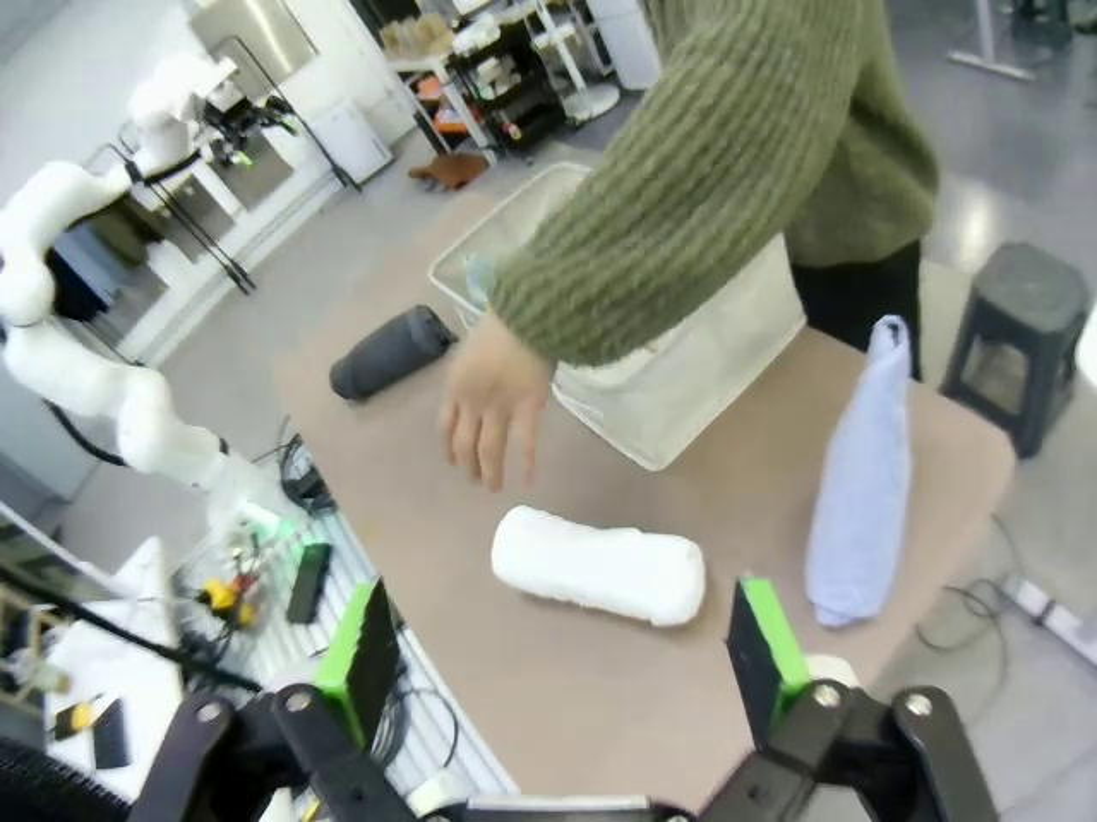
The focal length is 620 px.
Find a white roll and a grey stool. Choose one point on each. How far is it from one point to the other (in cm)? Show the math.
White roll: pixel (626, 572), depth ≈ 55.6 cm
Grey stool: pixel (1031, 303), depth ≈ 106.1 cm
Offset in the image plane ≈ 106.7 cm
Depth offset = 106.1 - 55.6 = 50.5 cm
Distance = sqrt(offset in the image plane^2 + depth offset^2) = sqrt(106.7^2 + 50.5^2) = 118.0 cm
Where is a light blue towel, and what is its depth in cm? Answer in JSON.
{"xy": [859, 526], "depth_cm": 47.7}
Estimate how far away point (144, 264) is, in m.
3.620
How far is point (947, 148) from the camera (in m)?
1.961
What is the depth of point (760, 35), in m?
0.330
